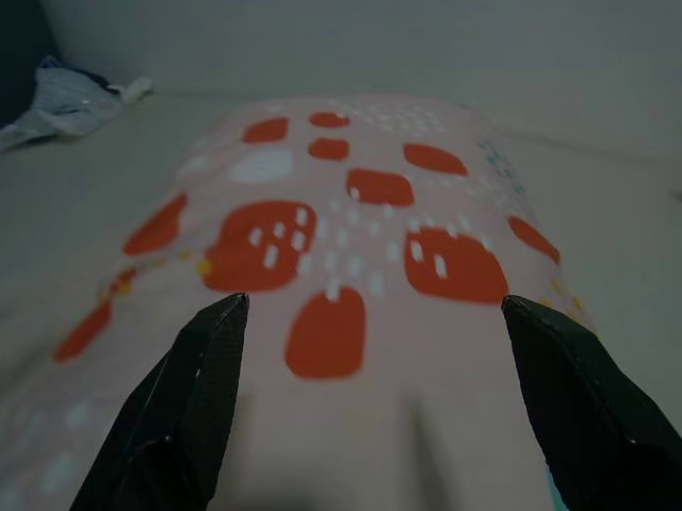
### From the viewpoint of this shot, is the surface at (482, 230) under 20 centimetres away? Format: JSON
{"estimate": false}

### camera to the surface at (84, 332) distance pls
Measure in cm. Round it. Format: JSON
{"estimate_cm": 26}

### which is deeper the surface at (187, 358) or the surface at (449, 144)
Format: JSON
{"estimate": "surface at (449, 144)"}

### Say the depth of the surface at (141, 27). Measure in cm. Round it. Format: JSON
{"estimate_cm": 85}

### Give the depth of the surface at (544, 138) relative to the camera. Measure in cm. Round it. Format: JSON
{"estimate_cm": 84}

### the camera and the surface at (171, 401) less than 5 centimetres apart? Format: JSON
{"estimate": false}

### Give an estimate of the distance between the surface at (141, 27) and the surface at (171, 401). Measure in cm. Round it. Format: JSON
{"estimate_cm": 98}

